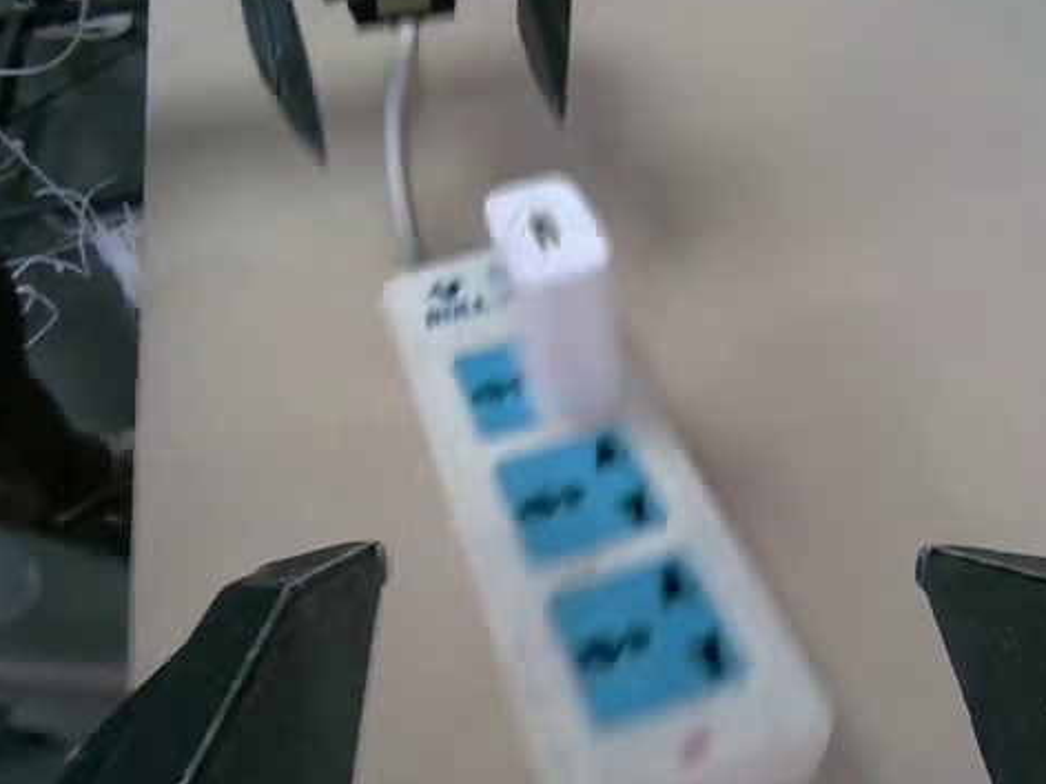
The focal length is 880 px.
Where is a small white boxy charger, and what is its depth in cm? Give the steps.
Pixel: (544, 229)
Edges: (534, 177), (594, 420)
Size in the image = √((594 - 534)² + (420 - 177)²) = 250 px
Real size ≈ 6.1 cm
Distance from the camera = focal length × real size / size in the image = 880 × 6.1 / 250 = 21.5 cm
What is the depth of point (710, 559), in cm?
20.2
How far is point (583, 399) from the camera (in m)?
0.219
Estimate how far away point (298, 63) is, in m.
0.261
